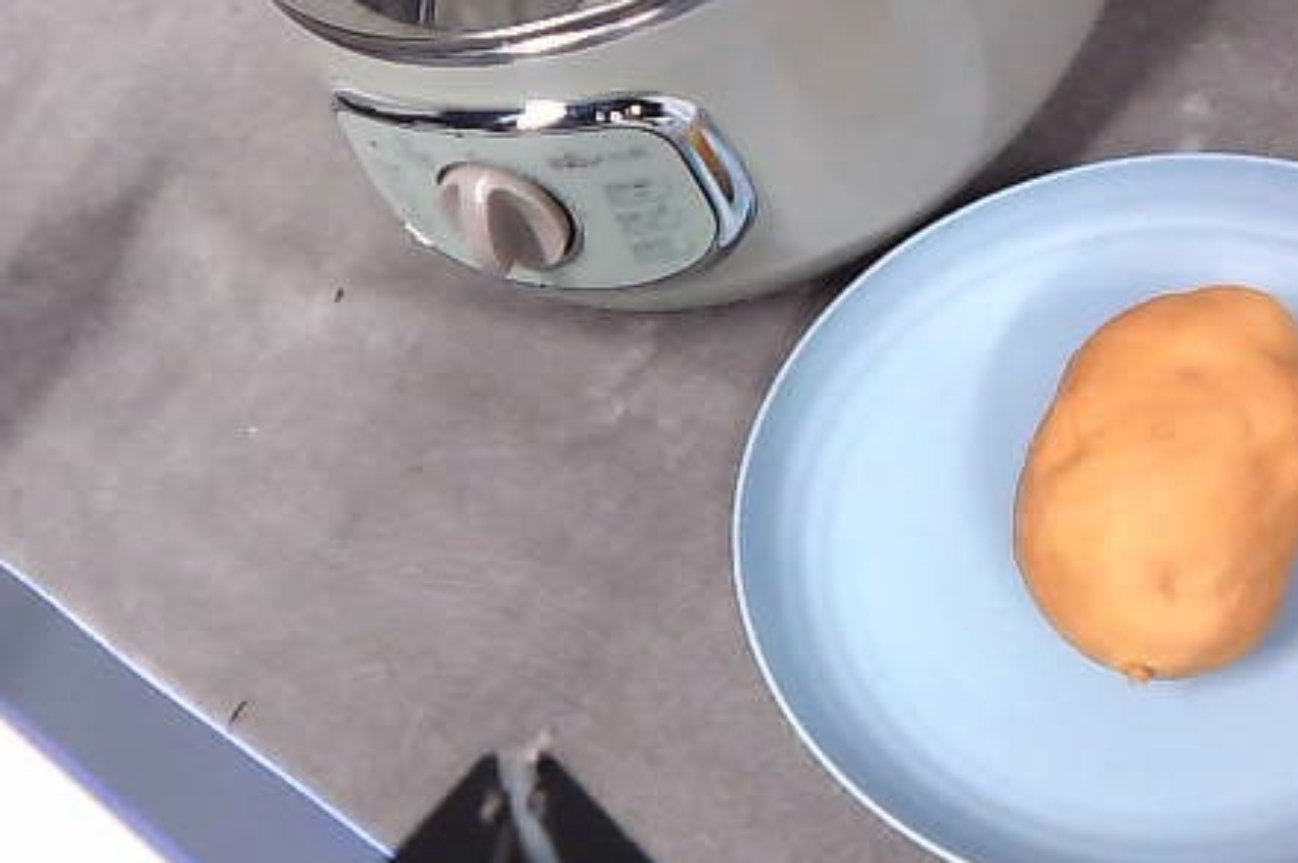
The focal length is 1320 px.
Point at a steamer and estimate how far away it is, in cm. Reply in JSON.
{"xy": [935, 68], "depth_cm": 33.4}
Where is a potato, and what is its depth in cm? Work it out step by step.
Pixel: (1173, 479)
Edges: (1100, 663), (1250, 289)
Size in the image = √((1250 - 1100)² + (663 - 289)²) = 403 px
True size ≈ 9.2 cm
Distance from the camera = focal length · true size / size in the image = 1320 · 9.2 / 403 = 30.1 cm
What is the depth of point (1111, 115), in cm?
39.5
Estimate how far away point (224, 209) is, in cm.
53.9
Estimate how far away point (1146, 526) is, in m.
0.29
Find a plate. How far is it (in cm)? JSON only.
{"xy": [879, 656], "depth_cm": 35.6}
